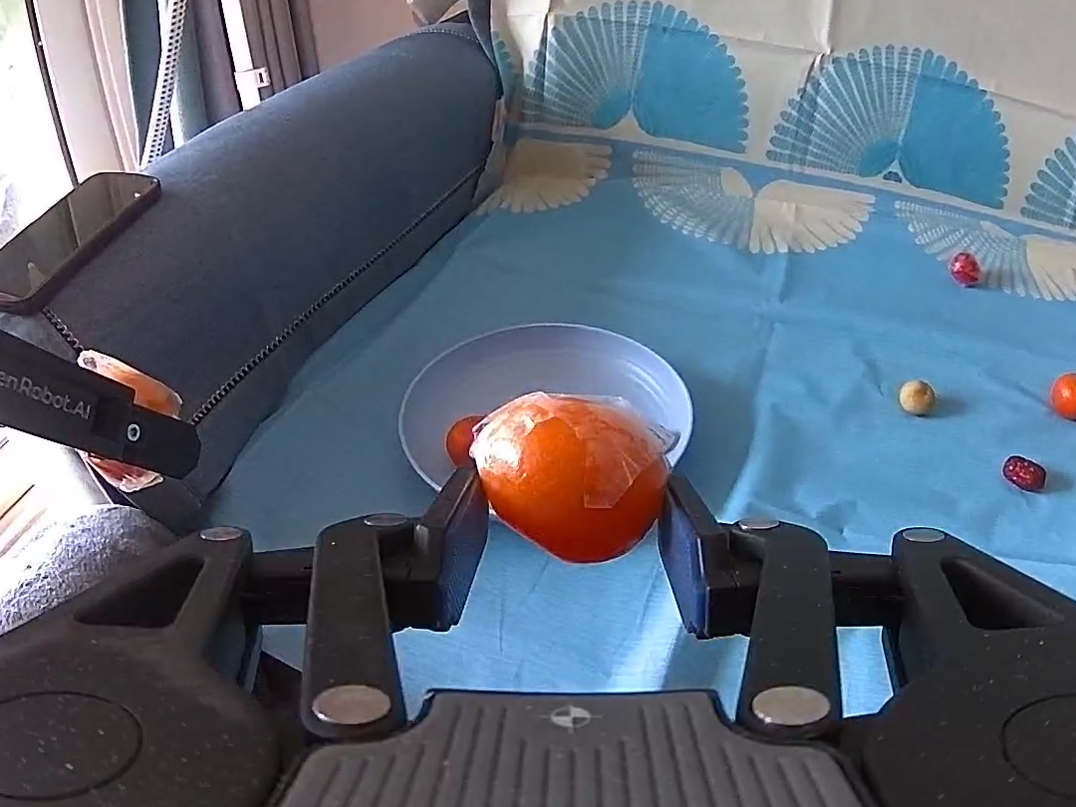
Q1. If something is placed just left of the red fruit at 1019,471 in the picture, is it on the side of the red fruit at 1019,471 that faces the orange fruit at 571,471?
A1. yes

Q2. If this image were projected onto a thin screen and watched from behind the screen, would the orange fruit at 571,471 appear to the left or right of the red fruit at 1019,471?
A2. right

